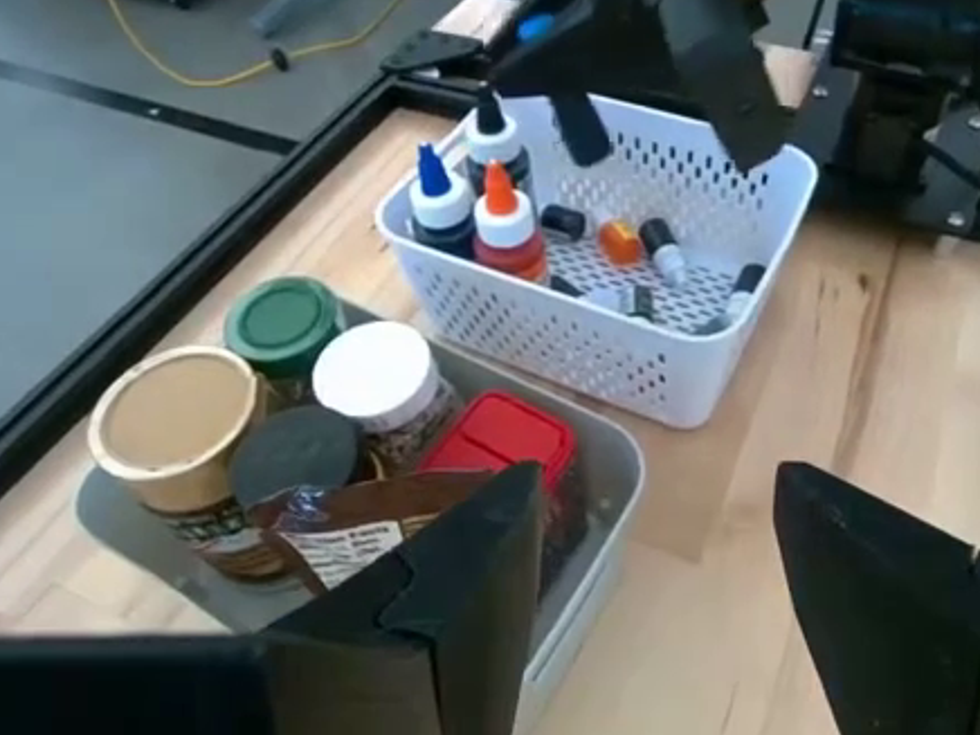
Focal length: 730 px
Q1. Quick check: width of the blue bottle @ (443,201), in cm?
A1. 2.9 cm

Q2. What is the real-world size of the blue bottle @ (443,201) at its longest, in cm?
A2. 4.5 cm

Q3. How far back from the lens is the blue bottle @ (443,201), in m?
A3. 0.348 m

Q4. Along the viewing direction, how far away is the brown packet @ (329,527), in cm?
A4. 23.2 cm

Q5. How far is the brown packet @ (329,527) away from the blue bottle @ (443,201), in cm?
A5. 17.5 cm

